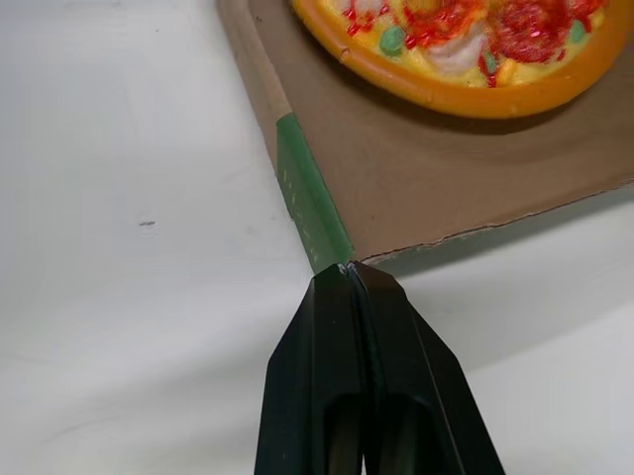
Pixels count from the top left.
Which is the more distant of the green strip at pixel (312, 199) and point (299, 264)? Point (299, 264)
